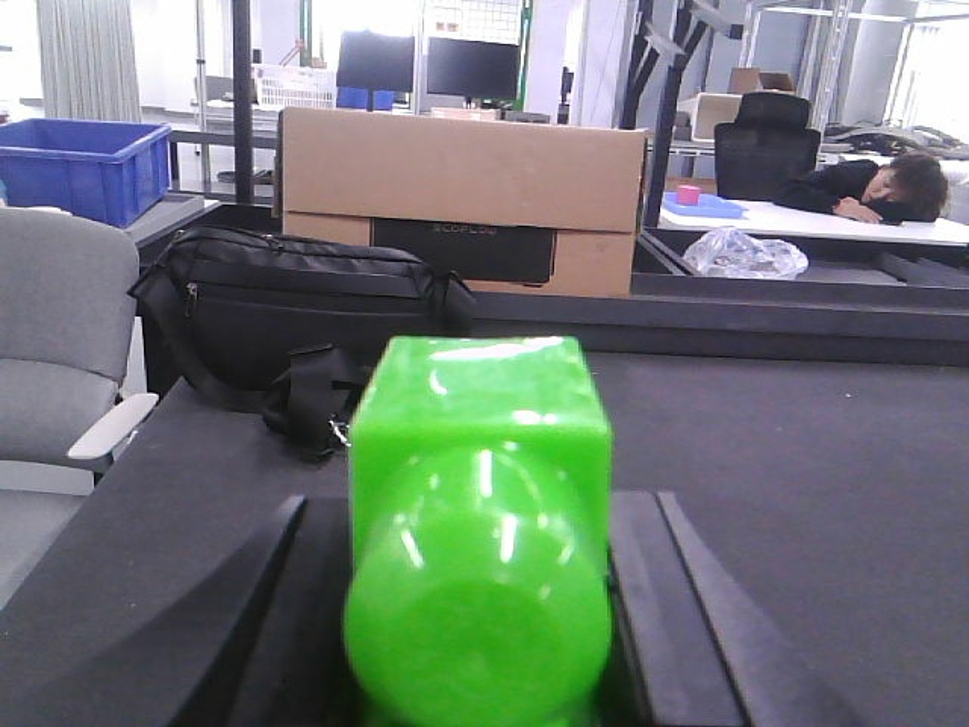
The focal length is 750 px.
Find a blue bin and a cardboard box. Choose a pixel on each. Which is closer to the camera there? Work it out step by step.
Blue bin: at (99, 170), depth: about 142.5 cm
Cardboard box: at (526, 208), depth: about 94.6 cm
Comparison: 94.6 < 142.5
Answer: cardboard box
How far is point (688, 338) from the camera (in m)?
0.99
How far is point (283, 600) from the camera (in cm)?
8.5
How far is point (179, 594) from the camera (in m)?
0.51
